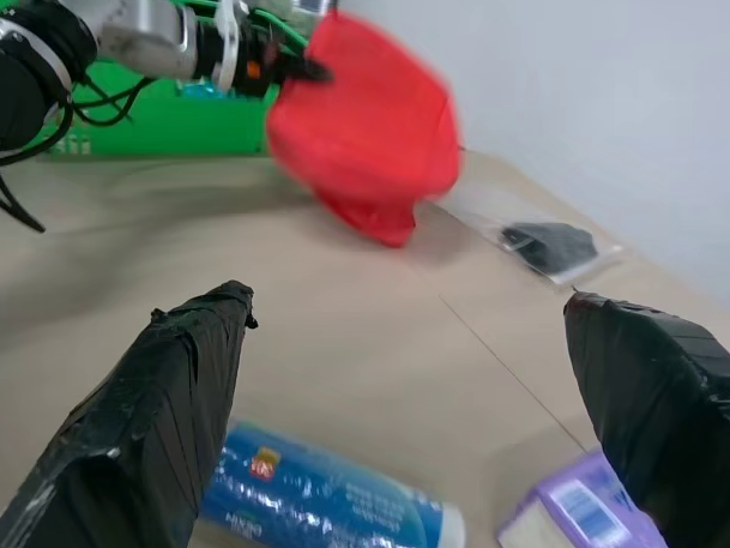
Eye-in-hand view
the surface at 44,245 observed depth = 377 mm
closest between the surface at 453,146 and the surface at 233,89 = The surface at 233,89
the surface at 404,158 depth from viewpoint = 478 mm
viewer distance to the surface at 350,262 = 469 mm
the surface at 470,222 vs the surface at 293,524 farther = The surface at 470,222
